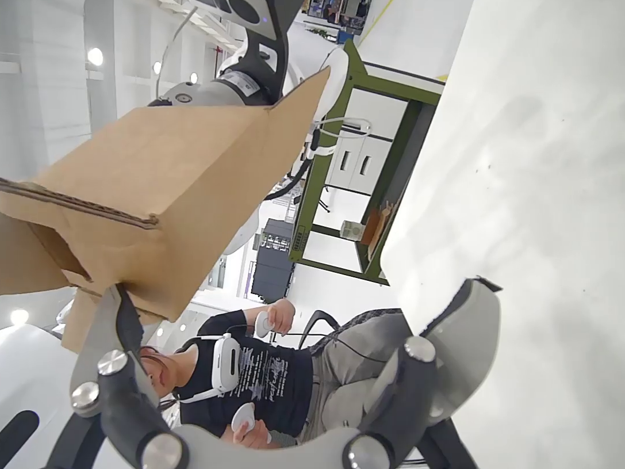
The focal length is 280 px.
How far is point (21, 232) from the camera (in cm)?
12.9
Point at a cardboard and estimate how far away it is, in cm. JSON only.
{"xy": [144, 207], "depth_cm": 10.2}
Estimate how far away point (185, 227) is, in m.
0.115
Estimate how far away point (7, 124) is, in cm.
333.7
